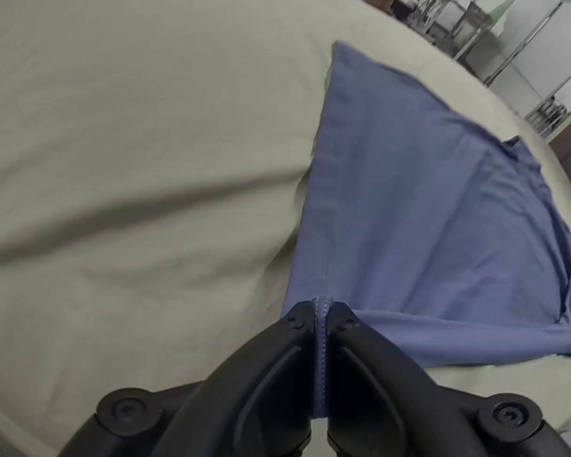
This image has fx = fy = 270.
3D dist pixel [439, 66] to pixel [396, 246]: 672mm
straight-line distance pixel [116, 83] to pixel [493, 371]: 444mm
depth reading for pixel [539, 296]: 250mm
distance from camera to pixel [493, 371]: 185mm
